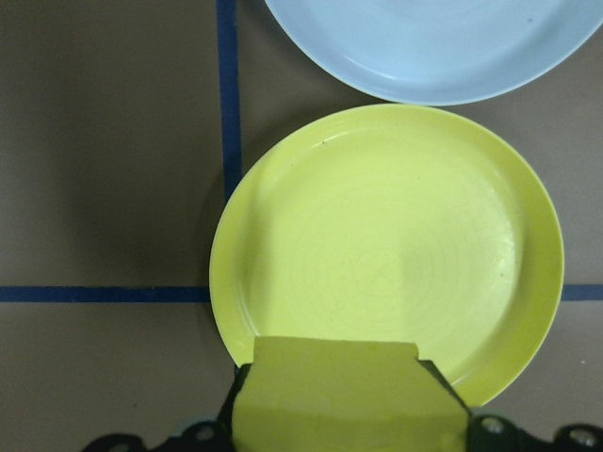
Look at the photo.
The picture puts the surface at column 184, row 134 at a depth of 9 inches.
Of the surface at column 573, row 409 and the surface at column 237, row 132, the one nearer the lens is the surface at column 237, row 132.
Seen from the camera, the surface at column 220, row 386 lies at a depth of 11 inches.
In this image, the depth of the surface at column 128, row 131 is roughly 9 inches.
Measured from the camera, the surface at column 31, row 254 is 10 inches away.
Looking through the camera, the surface at column 346, row 334 is about 11 inches away.
The vector from the surface at column 346, row 334 to the surface at column 184, row 134 has a length of 6 inches.
